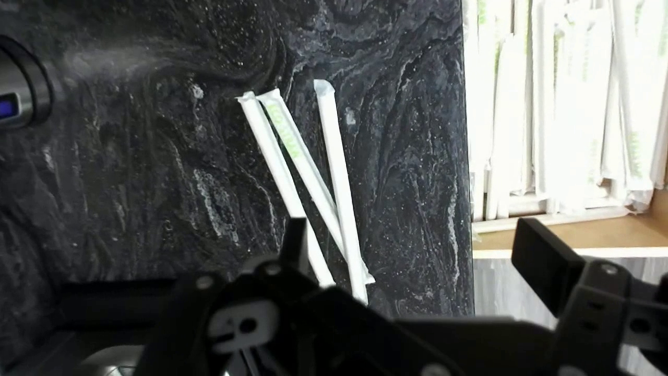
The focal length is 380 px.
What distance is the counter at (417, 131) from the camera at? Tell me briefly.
Depth: 35.5 cm.
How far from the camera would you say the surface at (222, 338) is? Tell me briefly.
Somewhere near 10.8 cm.
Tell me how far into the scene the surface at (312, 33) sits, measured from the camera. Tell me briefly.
Looks like 33.6 cm.
